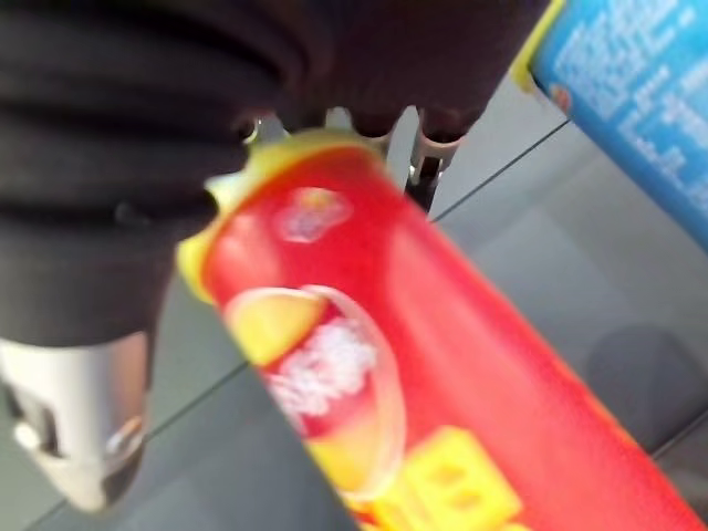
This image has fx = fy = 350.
[INFO] the spot at (261, 505) observed depth (mm): 269
[INFO] the spot at (42, 177) depth estimate (mm): 43
[INFO] distance the spot at (261, 505) to the spot at (340, 391) (mm): 244
[INFO] measured depth of the spot at (230, 497) (mm): 274
[INFO] deeper of the spot at (174, 68) and the spot at (340, 391): spot at (340, 391)
